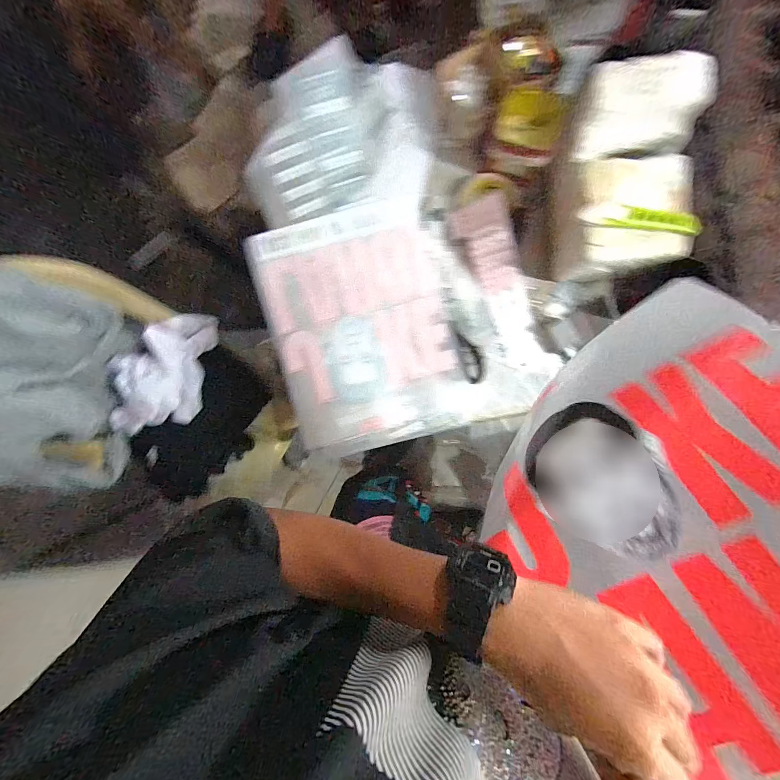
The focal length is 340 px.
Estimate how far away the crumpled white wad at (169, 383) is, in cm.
77.4
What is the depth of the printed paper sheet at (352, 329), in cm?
57.1
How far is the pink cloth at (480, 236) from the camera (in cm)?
55.0
